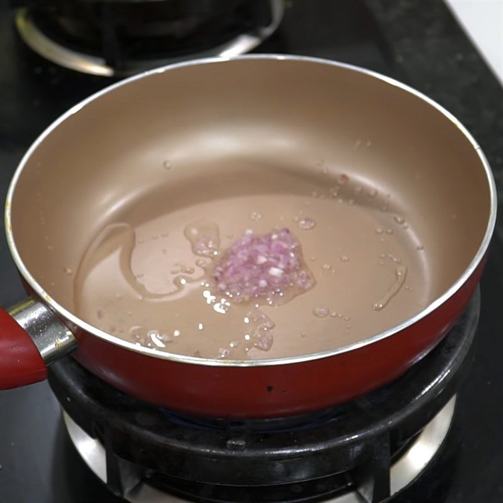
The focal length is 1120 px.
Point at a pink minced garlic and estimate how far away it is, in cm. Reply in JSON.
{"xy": [264, 268], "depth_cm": 63.2}
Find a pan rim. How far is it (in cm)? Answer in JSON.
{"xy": [276, 359], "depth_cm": 49.7}
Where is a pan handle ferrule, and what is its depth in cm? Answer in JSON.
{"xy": [44, 329], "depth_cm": 51.9}
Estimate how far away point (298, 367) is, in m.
0.499
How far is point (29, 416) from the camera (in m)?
0.619
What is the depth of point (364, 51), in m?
0.829
